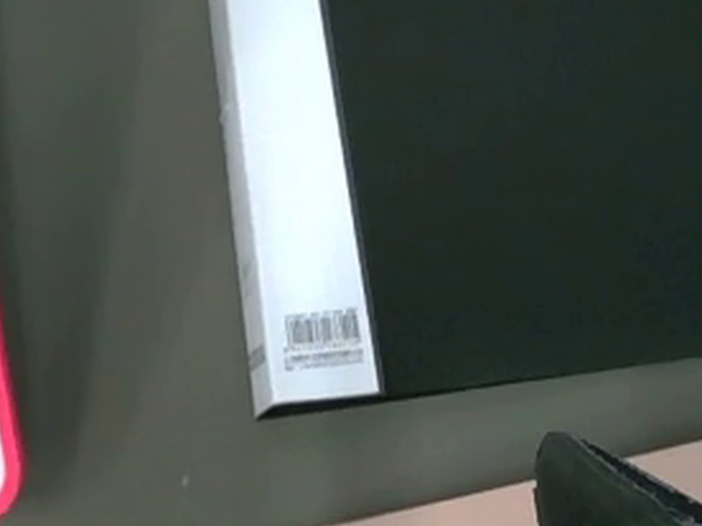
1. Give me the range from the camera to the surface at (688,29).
38.6 cm
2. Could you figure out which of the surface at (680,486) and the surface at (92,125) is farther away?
The surface at (92,125)
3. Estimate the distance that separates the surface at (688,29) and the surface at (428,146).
10.8 cm
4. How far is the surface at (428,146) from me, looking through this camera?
36.8 cm
